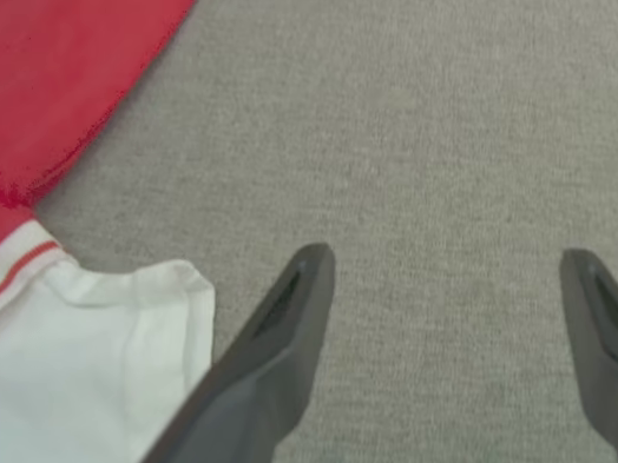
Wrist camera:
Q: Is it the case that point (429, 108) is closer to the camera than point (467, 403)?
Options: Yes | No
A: No
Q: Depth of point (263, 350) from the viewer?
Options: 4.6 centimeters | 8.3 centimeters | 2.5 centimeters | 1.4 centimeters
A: 8.3 centimeters
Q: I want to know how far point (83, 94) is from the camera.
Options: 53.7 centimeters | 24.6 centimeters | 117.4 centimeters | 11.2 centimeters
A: 24.6 centimeters
